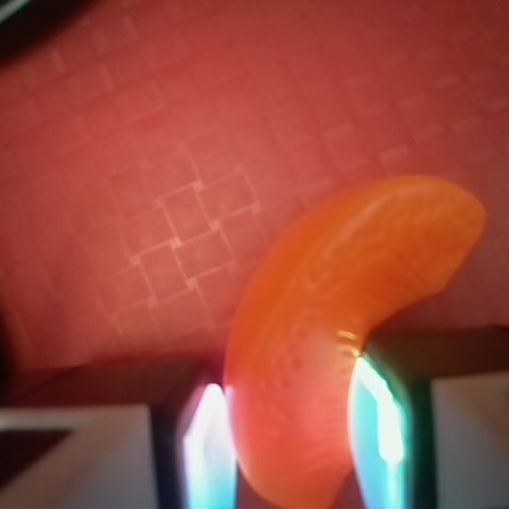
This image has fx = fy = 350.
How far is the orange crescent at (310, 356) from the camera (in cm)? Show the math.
True size: about 6.2 cm
Endpoints: (245, 476), (409, 177)
Size in the image = sqrt((409 - 245)^2 + (476 - 177)^2) = 341 px
Distance from the camera = focal length * true size / size in the image = 350 * 6.2 / 341 = 6.4 cm
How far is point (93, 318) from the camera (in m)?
0.07
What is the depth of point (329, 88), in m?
0.07
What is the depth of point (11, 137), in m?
0.07
